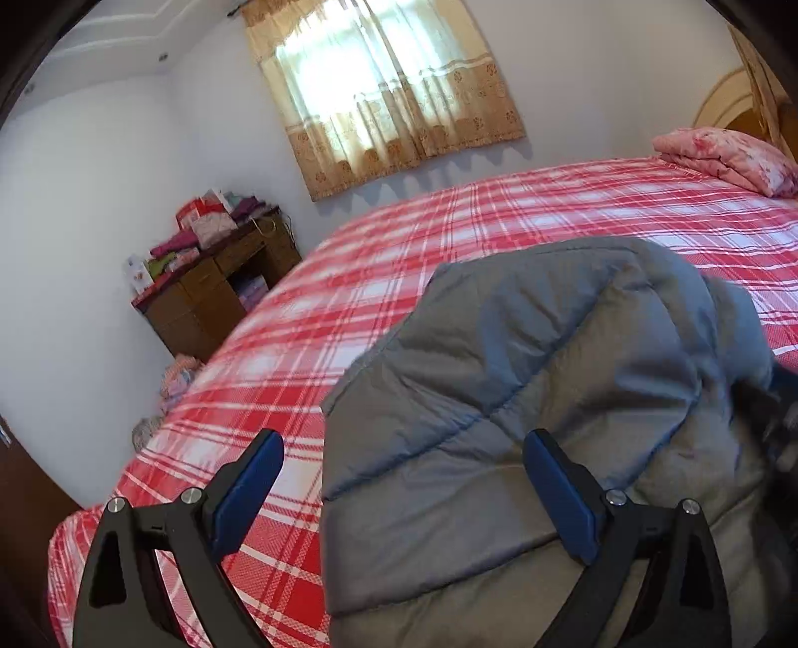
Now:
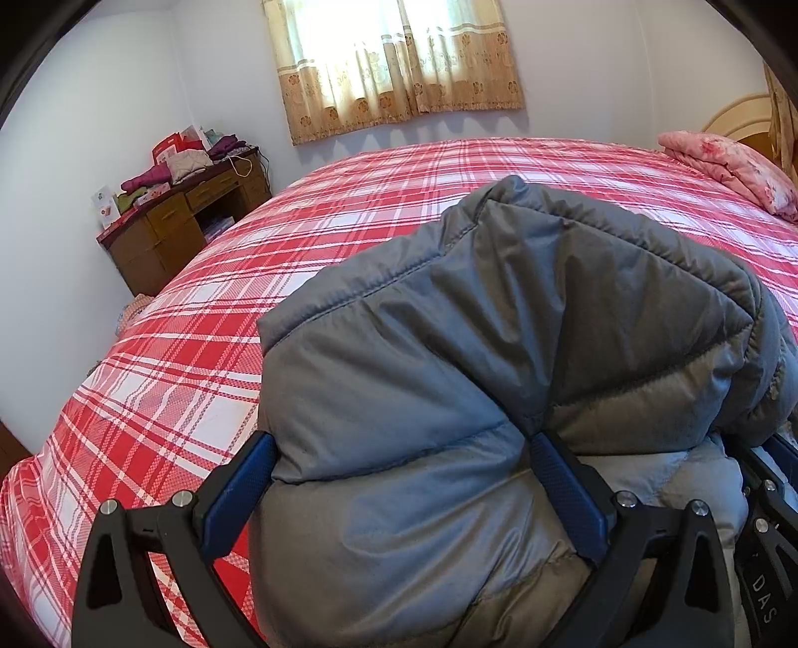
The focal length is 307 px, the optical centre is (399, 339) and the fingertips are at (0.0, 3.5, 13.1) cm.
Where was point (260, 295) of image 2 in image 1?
[312, 368]
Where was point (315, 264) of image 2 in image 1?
[356, 338]
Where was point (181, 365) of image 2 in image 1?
[250, 432]
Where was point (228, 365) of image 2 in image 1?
[294, 431]
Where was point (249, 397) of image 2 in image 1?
[316, 457]
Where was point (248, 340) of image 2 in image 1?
[309, 409]
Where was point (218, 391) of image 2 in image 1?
[288, 453]
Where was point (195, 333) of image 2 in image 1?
[257, 403]
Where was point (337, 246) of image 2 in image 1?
[372, 319]
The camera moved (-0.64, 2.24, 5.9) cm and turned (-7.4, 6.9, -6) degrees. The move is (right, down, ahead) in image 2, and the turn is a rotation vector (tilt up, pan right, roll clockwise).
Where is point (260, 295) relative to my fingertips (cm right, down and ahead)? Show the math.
Same point in image 1: (312, 368)
Lens distortion: too large to triangulate
Depth ≈ 30.0 cm
Right of the camera ≈ -14.9 cm
Down from the camera ≈ -4.6 cm
Offset = (right, down, depth) - fingertips = (-14.9, -4.6, 30.0) - (0.0, 3.5, 13.1) = (-14.9, -8.1, 16.9) cm
Between the fingers? no
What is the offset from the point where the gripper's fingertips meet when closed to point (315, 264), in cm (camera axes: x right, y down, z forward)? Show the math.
Same point in image 1: (356, 338)
Lens distortion: too large to triangulate
Depth ≈ 32.0 cm
Right of the camera ≈ -9.2 cm
Down from the camera ≈ -8.1 cm
Offset = (right, down, depth) - fingertips = (-9.2, -8.1, 32.0) - (0.0, 3.5, 13.1) = (-9.2, -11.6, 18.9) cm
Between the fingers? no
